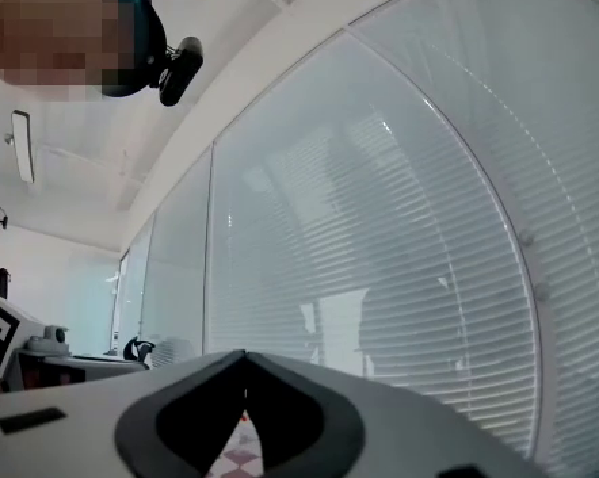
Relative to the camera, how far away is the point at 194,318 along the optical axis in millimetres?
878

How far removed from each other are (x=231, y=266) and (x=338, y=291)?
1.573 feet

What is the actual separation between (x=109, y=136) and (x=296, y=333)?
2948mm

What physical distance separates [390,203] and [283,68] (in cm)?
103.4

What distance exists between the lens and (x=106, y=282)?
88.12 inches

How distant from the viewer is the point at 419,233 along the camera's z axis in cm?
47.4

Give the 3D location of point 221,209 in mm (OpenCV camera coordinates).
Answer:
(-387, -156, 976)

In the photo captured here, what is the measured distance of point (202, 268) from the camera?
0.94 m

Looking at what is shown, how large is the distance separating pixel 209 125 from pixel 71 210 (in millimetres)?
2913

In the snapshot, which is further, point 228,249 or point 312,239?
point 228,249

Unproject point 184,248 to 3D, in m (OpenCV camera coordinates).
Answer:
(-0.694, 0.052, 1.120)

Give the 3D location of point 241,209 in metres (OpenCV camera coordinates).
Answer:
(-0.250, -0.135, 0.875)

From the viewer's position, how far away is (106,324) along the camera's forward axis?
2037 millimetres

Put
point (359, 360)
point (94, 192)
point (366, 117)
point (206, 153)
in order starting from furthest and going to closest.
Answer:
point (94, 192) > point (206, 153) > point (366, 117) > point (359, 360)

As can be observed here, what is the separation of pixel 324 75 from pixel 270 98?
0.33 metres

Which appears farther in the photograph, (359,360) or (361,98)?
(361,98)

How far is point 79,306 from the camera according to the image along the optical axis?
1.77 metres

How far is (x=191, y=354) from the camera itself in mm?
821

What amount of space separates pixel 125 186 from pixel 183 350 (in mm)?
2901

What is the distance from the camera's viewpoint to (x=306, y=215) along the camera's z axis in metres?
0.67

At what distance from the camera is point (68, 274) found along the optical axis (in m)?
1.76

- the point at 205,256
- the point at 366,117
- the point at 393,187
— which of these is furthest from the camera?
the point at 205,256
